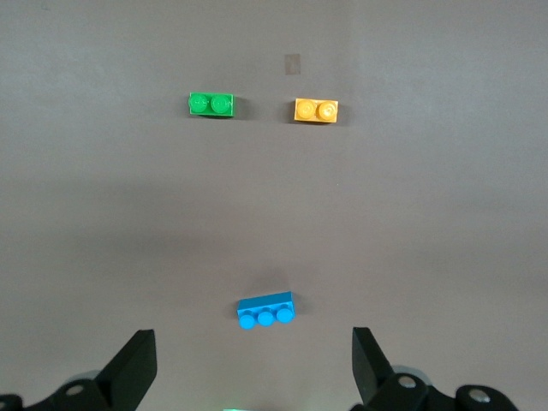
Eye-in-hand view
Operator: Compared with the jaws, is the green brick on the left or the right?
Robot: Left.
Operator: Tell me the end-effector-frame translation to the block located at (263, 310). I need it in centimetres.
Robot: 1.3cm to the left, 14.2cm down and 38.2cm forward.
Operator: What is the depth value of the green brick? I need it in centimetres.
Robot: 46.9cm.
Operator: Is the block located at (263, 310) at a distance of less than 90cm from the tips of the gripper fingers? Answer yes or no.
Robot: Yes.
